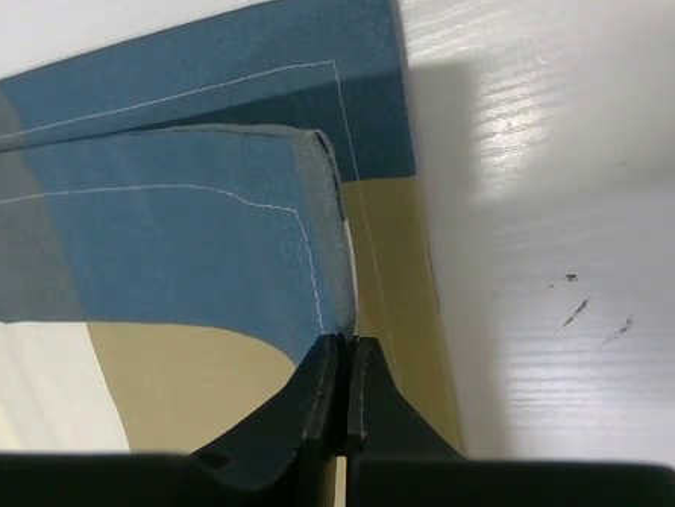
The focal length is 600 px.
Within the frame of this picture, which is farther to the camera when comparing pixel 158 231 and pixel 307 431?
pixel 158 231

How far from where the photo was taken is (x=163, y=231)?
9.12 inches

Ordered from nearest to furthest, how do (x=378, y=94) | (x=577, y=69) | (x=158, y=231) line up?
(x=577, y=69), (x=378, y=94), (x=158, y=231)

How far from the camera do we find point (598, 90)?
156 mm

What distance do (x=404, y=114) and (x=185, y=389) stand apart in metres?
0.154

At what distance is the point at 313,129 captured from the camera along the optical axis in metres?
0.187

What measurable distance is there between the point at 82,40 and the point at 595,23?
17.7 cm

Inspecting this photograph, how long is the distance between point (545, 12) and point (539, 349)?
0.100 meters

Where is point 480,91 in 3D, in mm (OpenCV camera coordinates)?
(41, -46, 170)

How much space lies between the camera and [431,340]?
20.3 centimetres

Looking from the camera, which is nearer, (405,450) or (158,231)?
(405,450)

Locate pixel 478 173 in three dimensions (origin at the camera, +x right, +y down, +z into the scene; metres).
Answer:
(0.042, -0.024, 0.177)

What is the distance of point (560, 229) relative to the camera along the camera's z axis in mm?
172

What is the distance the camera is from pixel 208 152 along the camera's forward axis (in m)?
0.206

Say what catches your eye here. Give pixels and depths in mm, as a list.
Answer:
- placemat (179, 217): 225 mm

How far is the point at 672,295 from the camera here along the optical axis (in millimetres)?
164

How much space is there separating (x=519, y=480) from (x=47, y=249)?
0.892ft

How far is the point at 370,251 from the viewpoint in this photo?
0.201 metres
